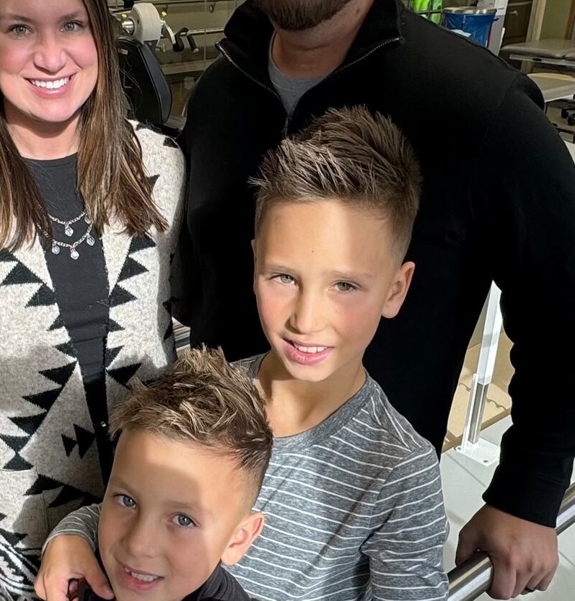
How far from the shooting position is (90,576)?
933 mm

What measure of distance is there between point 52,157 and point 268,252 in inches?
15.9

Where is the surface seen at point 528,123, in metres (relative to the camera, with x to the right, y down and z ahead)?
(0.30, -0.22, 1.12)

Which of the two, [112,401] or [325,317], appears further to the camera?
[112,401]

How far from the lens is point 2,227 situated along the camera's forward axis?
1082 millimetres

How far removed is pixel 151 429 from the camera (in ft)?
2.80

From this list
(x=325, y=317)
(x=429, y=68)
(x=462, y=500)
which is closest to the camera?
(x=325, y=317)

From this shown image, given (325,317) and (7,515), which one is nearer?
(325,317)

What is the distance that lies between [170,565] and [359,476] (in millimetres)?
227

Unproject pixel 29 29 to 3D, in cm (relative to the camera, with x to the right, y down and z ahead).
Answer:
(-33, -35, 107)

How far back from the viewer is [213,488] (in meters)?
0.85

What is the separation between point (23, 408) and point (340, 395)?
0.48 metres

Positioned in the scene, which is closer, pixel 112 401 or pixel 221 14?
pixel 112 401

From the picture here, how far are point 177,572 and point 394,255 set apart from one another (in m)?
0.43

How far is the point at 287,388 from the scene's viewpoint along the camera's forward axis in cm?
98

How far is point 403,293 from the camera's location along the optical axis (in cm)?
102

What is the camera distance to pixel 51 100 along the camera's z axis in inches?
42.8

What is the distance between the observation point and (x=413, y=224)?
43.8 inches

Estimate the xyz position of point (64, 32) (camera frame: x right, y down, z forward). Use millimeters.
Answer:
(-290, -347, 1091)

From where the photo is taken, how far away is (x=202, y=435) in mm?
842

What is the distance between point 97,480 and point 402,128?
659 mm

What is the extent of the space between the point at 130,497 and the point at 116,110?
56 centimetres

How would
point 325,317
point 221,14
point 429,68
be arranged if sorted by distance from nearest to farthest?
point 325,317
point 429,68
point 221,14
